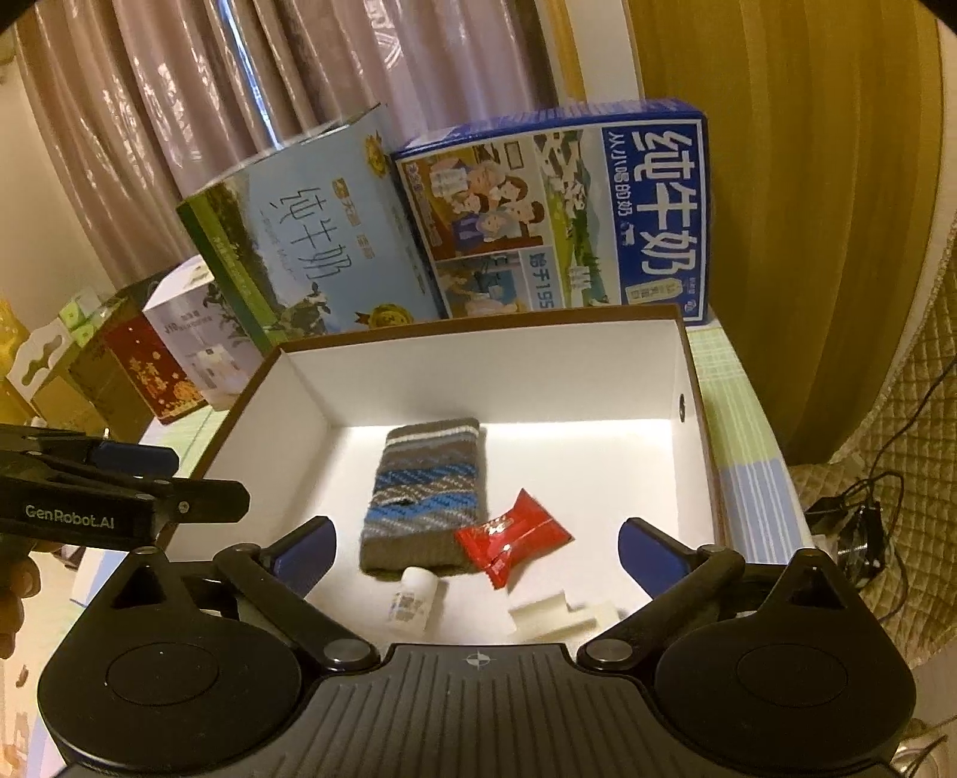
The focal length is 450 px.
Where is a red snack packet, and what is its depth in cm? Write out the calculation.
Location: (526, 530)
Edges: (473, 563), (547, 512)
Size in pixels = √((547 − 473)² + (563 − 512)²) = 90 px
Actual size ≈ 6.4 cm
Distance from the camera = focal length × actual size / size in pixels = 450 × 6.4 / 90 = 32.0 cm
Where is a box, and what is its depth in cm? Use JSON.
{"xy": [573, 206], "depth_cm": 36.6}
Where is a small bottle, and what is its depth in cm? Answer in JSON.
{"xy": [410, 608], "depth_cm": 27.8}
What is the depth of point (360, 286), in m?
0.407
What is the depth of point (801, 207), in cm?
40.8
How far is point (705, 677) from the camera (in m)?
0.047
